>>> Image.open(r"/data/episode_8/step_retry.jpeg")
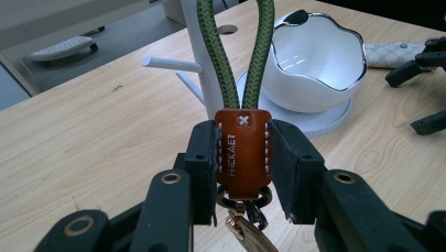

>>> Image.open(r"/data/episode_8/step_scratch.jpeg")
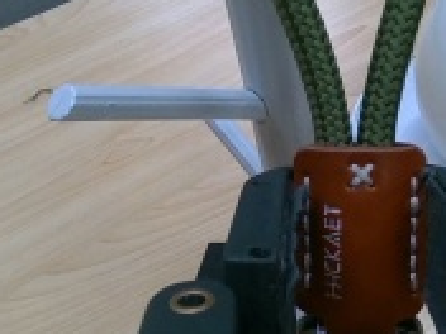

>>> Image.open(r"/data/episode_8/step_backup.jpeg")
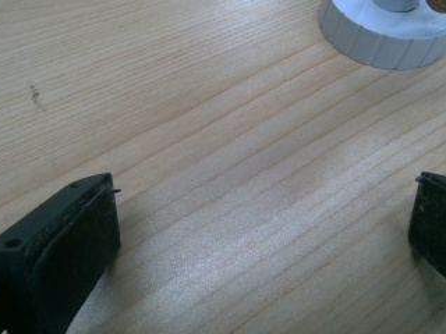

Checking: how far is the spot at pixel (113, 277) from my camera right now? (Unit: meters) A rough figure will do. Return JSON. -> {"value_m": 0.09}
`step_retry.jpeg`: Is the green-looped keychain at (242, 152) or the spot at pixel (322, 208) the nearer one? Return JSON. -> {"value": "spot at pixel (322, 208)"}
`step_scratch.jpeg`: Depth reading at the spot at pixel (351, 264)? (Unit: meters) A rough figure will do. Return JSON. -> {"value_m": 0.09}
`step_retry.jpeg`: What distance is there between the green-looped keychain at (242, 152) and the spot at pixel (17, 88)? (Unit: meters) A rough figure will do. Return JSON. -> {"value_m": 1.50}
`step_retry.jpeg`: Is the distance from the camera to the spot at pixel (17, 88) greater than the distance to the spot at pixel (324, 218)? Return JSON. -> {"value": true}
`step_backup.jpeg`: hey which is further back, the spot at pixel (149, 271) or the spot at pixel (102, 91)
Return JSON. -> {"value": "spot at pixel (102, 91)"}
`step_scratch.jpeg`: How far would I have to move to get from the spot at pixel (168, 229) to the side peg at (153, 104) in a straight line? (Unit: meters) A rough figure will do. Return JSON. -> {"value_m": 0.18}
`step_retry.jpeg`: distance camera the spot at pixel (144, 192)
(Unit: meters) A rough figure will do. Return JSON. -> {"value_m": 0.27}
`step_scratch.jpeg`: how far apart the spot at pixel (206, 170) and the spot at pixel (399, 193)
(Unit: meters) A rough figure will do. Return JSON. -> {"value_m": 0.23}
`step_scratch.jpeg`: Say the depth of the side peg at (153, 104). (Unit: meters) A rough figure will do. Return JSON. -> {"value_m": 0.11}
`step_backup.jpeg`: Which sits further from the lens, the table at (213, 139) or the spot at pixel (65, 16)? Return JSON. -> {"value": "spot at pixel (65, 16)"}
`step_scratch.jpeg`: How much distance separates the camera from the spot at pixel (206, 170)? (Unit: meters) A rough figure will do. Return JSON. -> {"value_m": 0.31}
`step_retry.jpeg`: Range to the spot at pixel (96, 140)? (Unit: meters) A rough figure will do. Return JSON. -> {"value_m": 0.34}
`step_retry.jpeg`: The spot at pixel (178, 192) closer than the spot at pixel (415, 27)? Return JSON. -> {"value": true}
